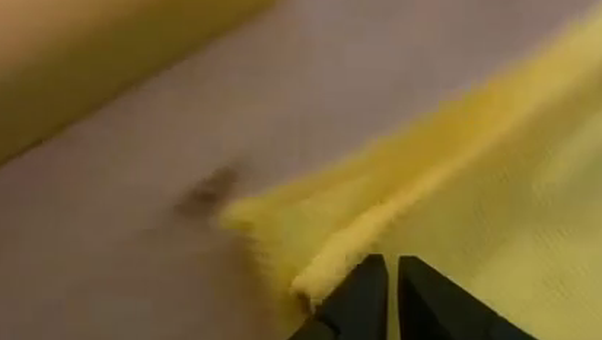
From the camera's point of view, which is nearer: pixel [311, 222] or pixel [477, 91]?
Answer:
Pixel [311, 222].
Camera distance of pixel [596, 194]? Round it.
Answer:
About 13 centimeters.
Depth to pixel [566, 260], please. Round it.
Answer:
About 13 centimeters.
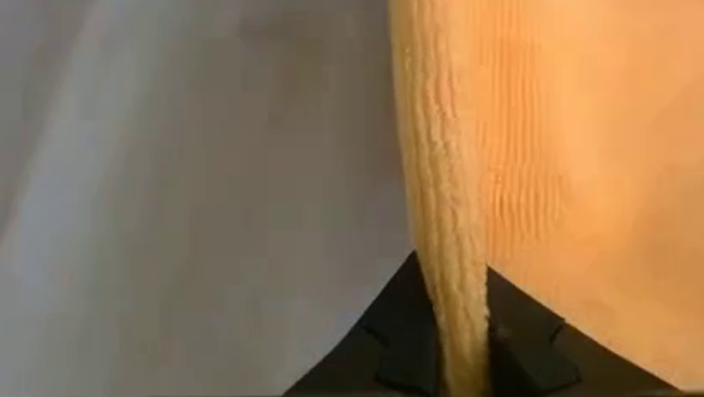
From the camera's point of view, which is nearer: pixel [74, 298] or pixel [485, 356]?
Answer:
Pixel [485, 356].
Camera distance of pixel [224, 164]? Round it.
Answer:
About 17 centimeters.
Depth to pixel [241, 122], please. Round it.
Answer:
About 18 centimeters.
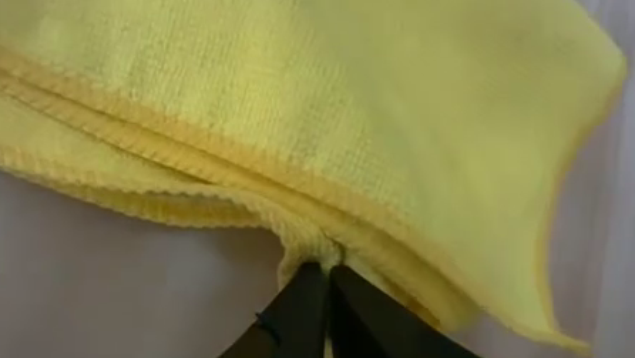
From the camera's point of view, which is nearer: pixel [615, 323] or pixel [353, 300]?
Answer:
Pixel [353, 300].
Camera distance of pixel [598, 154]? Round it.
Answer:
About 20 centimeters.
Depth to pixel [7, 12], please. Round it.
Answer:
About 9 centimeters.
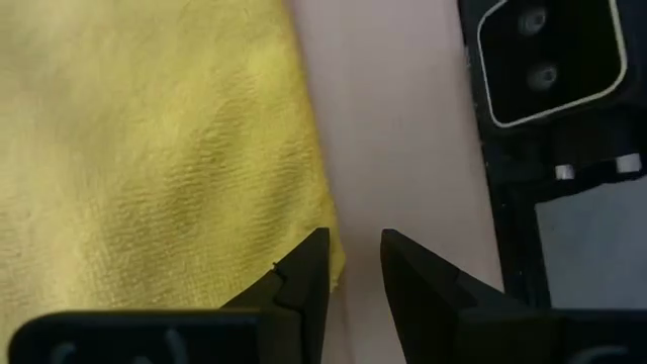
Camera distance of pixel [369, 205]? Round it.
Answer:
About 11 centimeters.
Depth to pixel [130, 301], please. Round it.
Answer:
About 10 centimeters.
